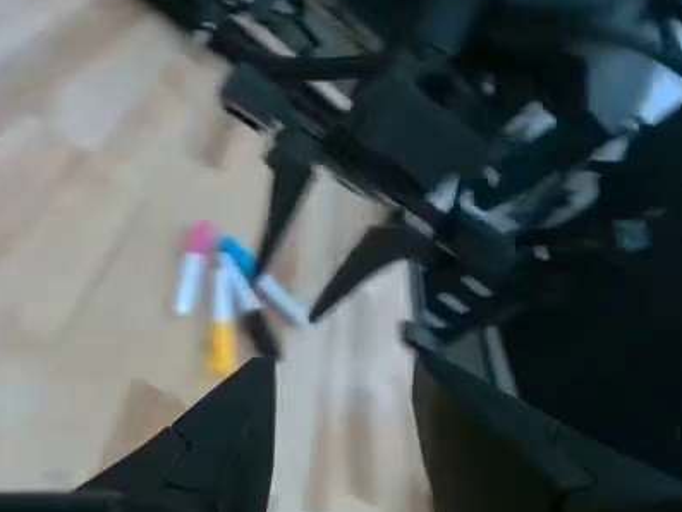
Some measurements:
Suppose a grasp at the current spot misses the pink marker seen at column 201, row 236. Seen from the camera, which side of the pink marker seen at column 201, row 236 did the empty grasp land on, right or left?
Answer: Right
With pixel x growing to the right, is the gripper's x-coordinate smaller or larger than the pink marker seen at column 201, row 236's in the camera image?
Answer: Larger
